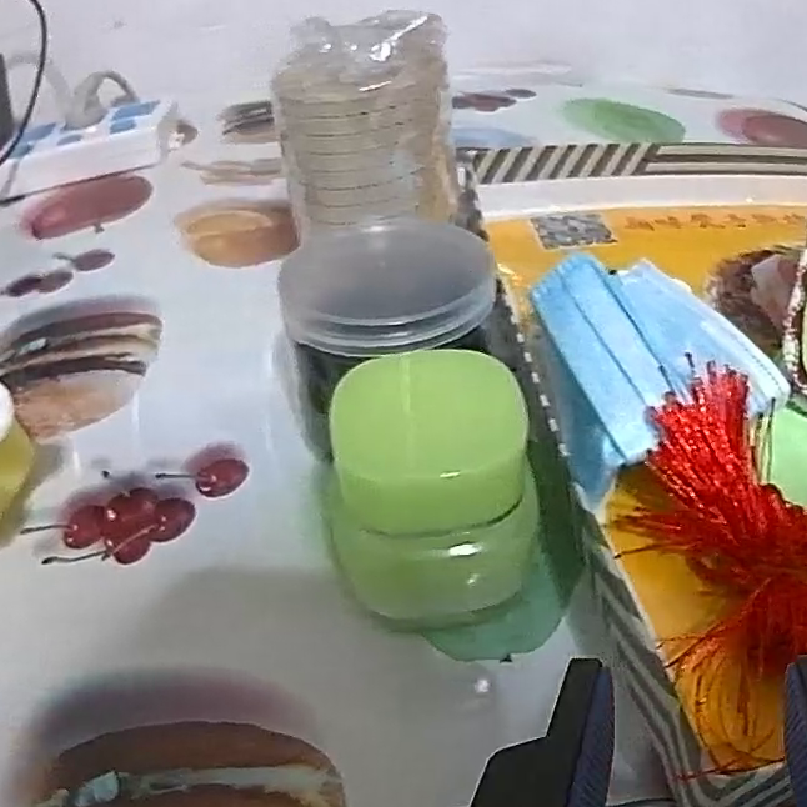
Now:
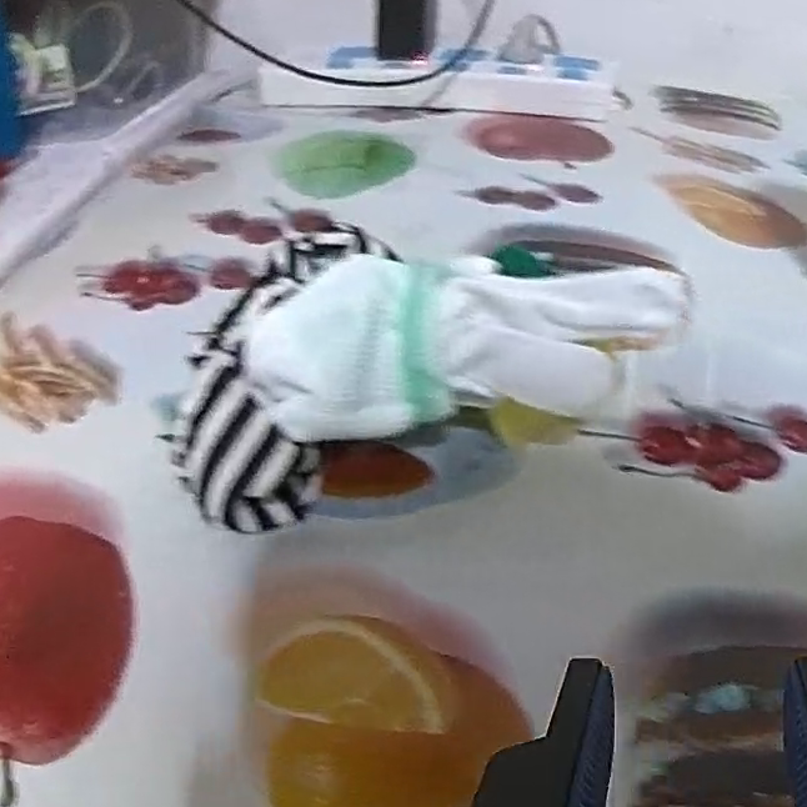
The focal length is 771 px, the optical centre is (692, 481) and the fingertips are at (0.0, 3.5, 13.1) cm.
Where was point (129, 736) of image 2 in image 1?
out of view
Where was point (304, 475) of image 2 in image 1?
out of view
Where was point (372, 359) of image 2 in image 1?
out of view
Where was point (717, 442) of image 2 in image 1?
[135, 509]
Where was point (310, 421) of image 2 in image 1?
out of view
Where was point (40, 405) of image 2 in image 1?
out of view
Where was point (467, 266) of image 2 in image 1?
out of view
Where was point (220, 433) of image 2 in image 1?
out of view
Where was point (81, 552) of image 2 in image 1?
out of view
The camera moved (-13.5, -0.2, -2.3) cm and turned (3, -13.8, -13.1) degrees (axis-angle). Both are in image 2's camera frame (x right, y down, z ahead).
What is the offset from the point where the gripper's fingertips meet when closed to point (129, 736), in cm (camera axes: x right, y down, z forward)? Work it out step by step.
In image 1: out of view, so can't triangulate
Depth by eye ≈ 14.5 cm
Right of the camera ≈ -13.9 cm
Down from the camera ≈ 6.3 cm
Offset = (right, down, depth) − fingertips = (-13.9, 6.3, 14.5) − (0.0, 3.5, 13.1) = (-13.9, 2.8, 1.4) cm
Between the fingers? no
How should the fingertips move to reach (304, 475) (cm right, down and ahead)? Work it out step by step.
In image 1: out of view, so can't triangulate
Depth by eye ≈ 20.5 cm
Right of the camera ≈ -11.3 cm
Down from the camera ≈ -0.2 cm
Offset = (right, down, depth) − fingertips = (-11.3, -0.2, 20.5) − (0.0, 3.5, 13.1) = (-11.3, -3.7, 7.4) cm
Between the fingers? no
